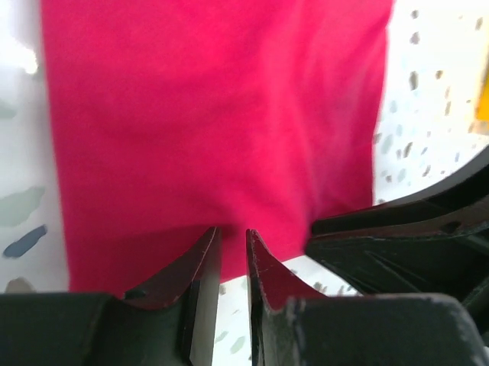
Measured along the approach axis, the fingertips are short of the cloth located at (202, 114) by 4 cm.
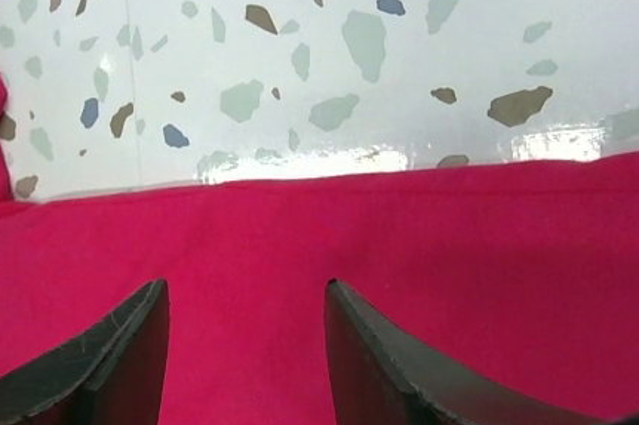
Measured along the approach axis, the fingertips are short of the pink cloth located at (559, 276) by 2 cm.
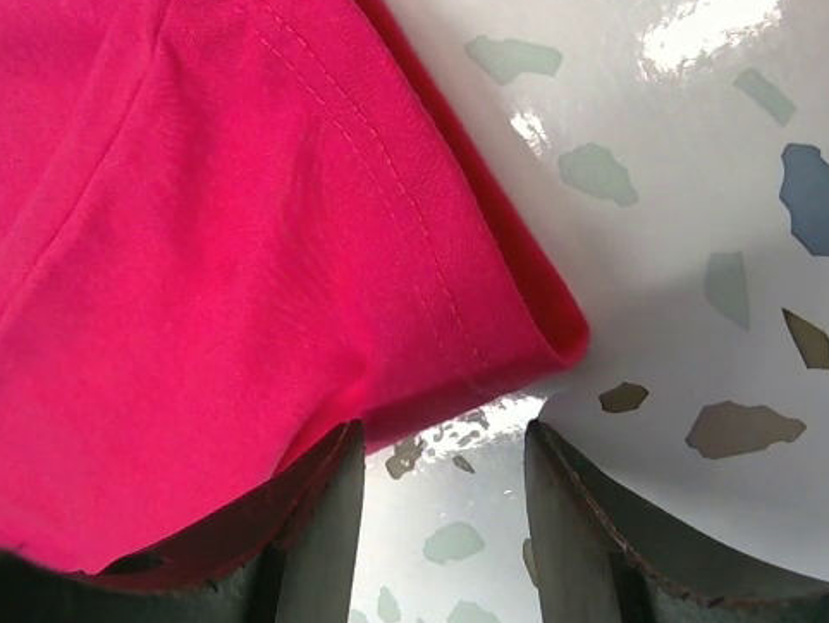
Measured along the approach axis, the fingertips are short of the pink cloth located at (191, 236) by 5 cm.
